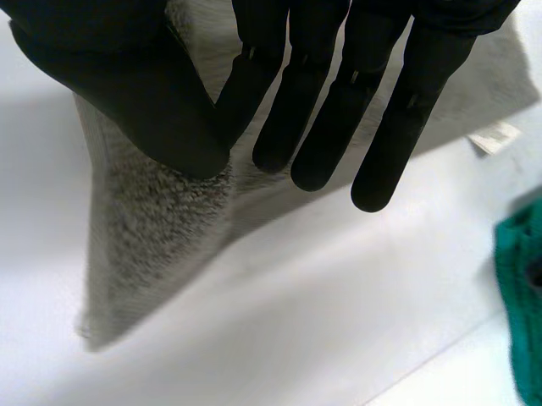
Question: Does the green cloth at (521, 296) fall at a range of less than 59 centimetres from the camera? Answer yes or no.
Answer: Yes

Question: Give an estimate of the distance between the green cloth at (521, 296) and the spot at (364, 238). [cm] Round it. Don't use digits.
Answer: Fifteen centimetres

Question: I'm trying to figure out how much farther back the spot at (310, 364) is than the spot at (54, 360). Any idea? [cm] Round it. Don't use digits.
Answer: Five centimetres

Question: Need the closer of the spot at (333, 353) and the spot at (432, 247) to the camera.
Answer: The spot at (333, 353)

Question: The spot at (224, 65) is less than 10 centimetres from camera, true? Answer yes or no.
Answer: No

